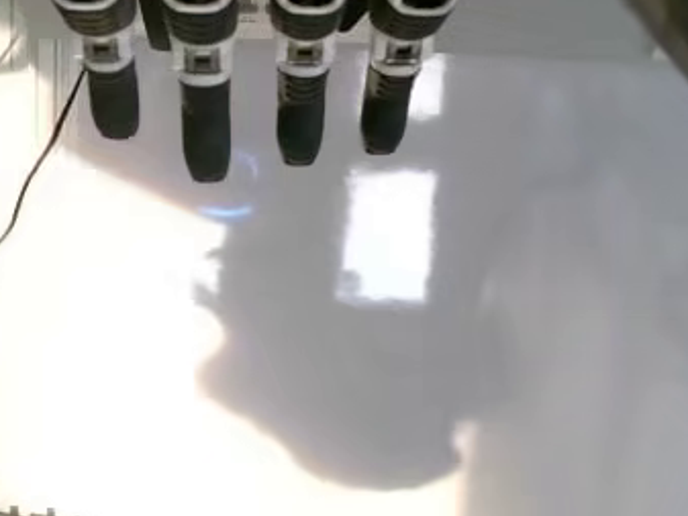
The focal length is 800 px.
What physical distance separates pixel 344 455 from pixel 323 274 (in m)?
0.16

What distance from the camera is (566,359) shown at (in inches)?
24.19

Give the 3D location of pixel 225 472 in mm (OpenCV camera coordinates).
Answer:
(-96, 181, 650)

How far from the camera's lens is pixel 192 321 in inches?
24.15

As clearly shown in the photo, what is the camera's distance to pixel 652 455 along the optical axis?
0.64 meters

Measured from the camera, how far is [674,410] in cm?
62.7

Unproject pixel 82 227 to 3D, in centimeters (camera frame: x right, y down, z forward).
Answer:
(-20.2, -2.1, 59.6)

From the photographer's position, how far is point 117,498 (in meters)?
0.66

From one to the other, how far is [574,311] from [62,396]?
0.42m

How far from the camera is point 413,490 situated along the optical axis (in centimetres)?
65.0

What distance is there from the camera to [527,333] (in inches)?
23.95

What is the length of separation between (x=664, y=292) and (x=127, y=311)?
0.42 metres

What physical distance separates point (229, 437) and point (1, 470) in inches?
8.64

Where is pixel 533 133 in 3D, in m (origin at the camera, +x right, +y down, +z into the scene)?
(0.139, -0.088, 0.565)

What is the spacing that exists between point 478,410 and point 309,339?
14.7 centimetres

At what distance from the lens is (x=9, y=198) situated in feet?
1.97

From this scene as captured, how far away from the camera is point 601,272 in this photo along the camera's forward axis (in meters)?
0.59

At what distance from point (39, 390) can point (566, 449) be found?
1.442 feet
